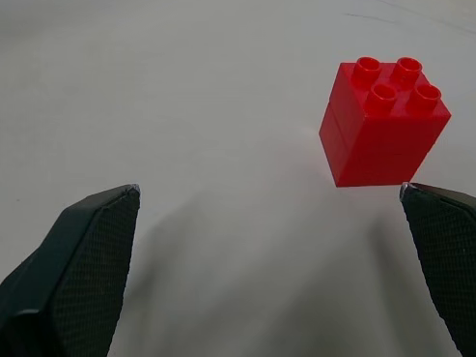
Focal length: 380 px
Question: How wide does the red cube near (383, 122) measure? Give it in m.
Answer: It measures about 0.04 meters.

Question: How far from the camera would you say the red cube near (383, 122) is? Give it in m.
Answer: 0.11 meters.

